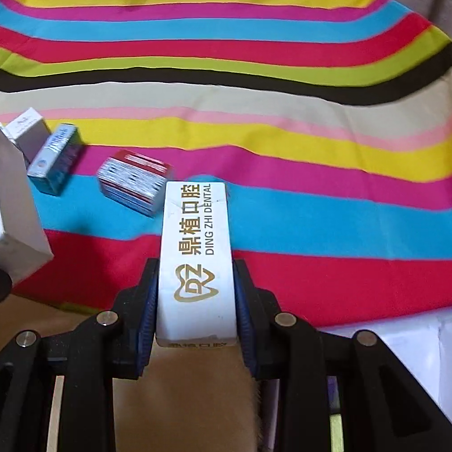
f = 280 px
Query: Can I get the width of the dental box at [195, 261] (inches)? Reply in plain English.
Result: From the image, the width of the dental box at [195, 261] is estimated at 1.1in.
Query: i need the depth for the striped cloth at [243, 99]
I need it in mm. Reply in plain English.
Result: The striped cloth at [243, 99] has a depth from the camera of 333mm.
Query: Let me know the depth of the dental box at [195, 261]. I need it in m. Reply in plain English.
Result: In camera coordinates, the dental box at [195, 261] has a depth of 0.106m.
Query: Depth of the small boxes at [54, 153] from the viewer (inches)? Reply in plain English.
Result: The distance from the camera to the small boxes at [54, 153] is 9.3in.
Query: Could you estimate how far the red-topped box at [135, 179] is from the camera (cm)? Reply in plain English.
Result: Along the camera's viewing axis, the red-topped box at [135, 179] is 22.3cm out.
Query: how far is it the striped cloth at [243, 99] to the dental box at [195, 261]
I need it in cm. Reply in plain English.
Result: From the striped cloth at [243, 99] to the dental box at [195, 261] it is 27.7cm.
